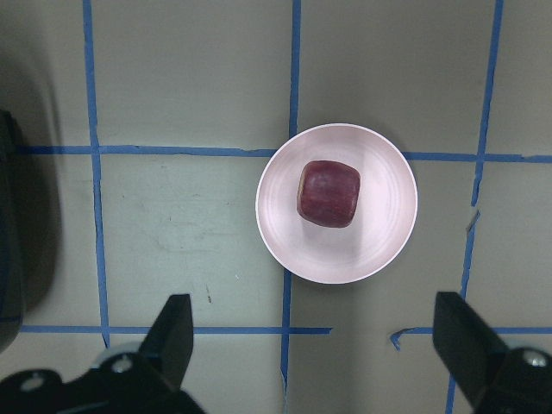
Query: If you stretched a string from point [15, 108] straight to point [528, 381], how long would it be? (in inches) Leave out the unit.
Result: 21.6
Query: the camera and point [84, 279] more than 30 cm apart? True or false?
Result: True
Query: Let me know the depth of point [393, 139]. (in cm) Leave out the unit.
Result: 49.7
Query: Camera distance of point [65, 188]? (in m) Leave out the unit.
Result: 0.490
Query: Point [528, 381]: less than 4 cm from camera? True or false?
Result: False
